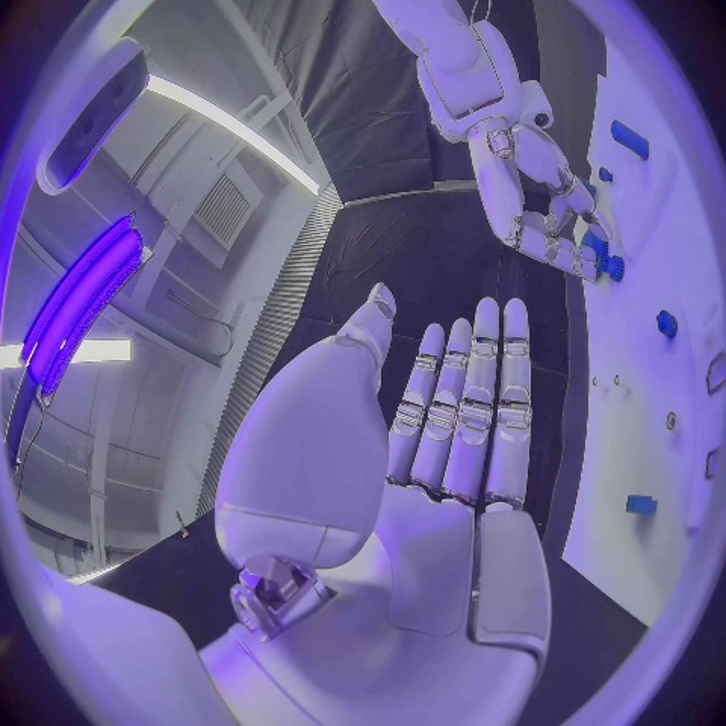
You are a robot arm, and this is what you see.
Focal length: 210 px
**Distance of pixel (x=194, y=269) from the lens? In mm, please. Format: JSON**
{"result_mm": 1556}

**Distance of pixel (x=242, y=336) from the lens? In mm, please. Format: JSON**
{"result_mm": 1625}

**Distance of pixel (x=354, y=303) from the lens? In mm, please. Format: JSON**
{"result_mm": 1033}

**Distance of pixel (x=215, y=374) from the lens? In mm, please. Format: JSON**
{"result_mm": 1649}

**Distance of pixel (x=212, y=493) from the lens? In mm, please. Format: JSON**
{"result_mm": 1246}

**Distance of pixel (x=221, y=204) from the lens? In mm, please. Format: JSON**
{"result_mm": 1544}

